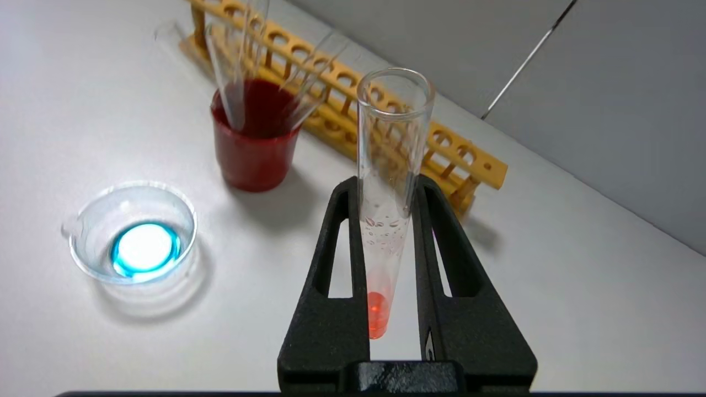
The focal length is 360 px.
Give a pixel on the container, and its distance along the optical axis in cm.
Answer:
[133, 234], 31.6 cm

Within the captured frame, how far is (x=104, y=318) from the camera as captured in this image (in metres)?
0.277

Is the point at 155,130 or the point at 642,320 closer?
the point at 155,130

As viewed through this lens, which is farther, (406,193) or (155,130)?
(155,130)

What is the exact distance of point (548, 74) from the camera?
46.9 centimetres

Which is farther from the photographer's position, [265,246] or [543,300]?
[543,300]

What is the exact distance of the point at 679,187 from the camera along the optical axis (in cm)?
48.6

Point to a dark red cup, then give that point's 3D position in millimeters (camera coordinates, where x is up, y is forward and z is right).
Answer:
(256,143), at (50, 302, -84)

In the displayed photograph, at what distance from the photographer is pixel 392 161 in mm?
118

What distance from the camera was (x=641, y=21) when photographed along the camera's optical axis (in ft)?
1.276

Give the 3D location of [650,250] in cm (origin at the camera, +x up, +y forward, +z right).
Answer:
(-6.9, 50.8, 42.1)

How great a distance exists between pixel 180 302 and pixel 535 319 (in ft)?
1.175

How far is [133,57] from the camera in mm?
428

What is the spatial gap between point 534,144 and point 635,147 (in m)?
0.125

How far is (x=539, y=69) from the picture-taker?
471mm

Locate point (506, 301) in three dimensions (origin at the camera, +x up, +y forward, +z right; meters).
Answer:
(-0.109, 0.391, 0.165)

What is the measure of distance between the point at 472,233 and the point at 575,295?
143 mm

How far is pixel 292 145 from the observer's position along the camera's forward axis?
0.339 m

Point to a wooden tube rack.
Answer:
[353,82]

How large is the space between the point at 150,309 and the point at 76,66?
29.9 cm
